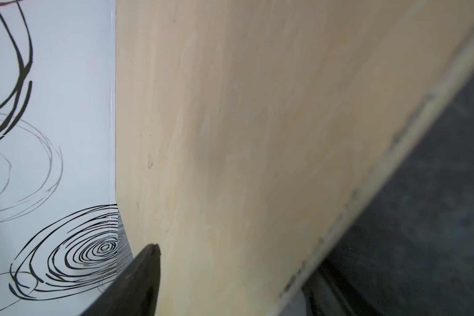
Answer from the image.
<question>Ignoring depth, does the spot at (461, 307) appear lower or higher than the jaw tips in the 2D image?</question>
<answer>lower</answer>
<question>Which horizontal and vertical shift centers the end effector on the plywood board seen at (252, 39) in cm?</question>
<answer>1.0 cm right, 8.3 cm up</answer>
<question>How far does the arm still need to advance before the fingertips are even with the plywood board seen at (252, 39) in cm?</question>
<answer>about 4.4 cm</answer>
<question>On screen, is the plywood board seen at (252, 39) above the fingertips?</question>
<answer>yes</answer>
